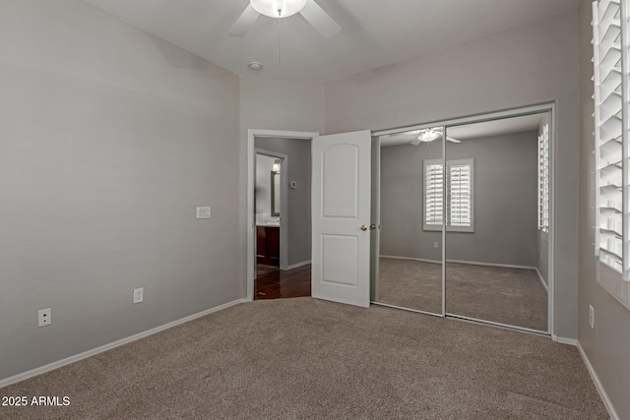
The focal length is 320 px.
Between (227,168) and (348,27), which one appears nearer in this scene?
(348,27)

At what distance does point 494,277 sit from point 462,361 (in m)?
1.22

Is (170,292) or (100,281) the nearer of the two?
(100,281)

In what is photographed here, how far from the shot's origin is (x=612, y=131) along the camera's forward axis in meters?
1.50

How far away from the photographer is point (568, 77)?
262 centimetres

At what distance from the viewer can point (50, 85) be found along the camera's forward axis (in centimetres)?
225

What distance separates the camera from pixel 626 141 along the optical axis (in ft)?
4.24

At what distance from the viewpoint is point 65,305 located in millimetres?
2326

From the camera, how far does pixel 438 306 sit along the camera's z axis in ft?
11.0

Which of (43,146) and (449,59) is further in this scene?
(449,59)

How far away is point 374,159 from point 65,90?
9.52 ft

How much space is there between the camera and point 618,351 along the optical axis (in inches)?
63.4

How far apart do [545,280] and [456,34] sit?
2.37 meters

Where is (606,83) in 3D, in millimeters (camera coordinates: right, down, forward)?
(1456, -634, 1589)

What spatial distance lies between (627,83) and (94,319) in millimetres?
3510

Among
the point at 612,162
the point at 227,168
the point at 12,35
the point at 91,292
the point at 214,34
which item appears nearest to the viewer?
the point at 612,162

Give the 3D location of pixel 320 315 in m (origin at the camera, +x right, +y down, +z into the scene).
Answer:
(0.06, 1.11, 3.35)

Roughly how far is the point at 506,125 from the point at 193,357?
3383 millimetres

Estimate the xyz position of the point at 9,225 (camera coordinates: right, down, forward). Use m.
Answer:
(-1.98, 0.10, 2.06)

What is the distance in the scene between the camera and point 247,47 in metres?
3.19

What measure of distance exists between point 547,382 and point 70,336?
3.31 m

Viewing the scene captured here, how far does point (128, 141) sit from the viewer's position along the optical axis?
8.96 feet

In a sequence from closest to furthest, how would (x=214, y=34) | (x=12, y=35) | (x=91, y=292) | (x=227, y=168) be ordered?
(x=12, y=35)
(x=91, y=292)
(x=214, y=34)
(x=227, y=168)
